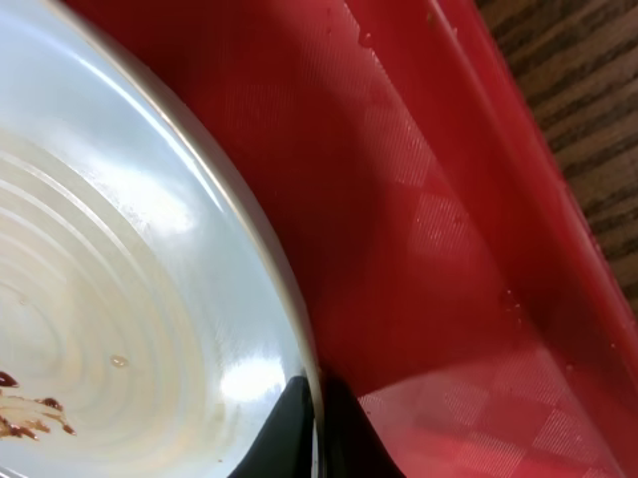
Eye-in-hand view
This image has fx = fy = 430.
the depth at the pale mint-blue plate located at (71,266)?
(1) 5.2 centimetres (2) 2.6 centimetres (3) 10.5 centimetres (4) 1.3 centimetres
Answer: 3
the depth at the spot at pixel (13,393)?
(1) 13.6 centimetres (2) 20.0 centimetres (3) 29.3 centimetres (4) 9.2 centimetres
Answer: 1
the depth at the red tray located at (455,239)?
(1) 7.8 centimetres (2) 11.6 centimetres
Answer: 1
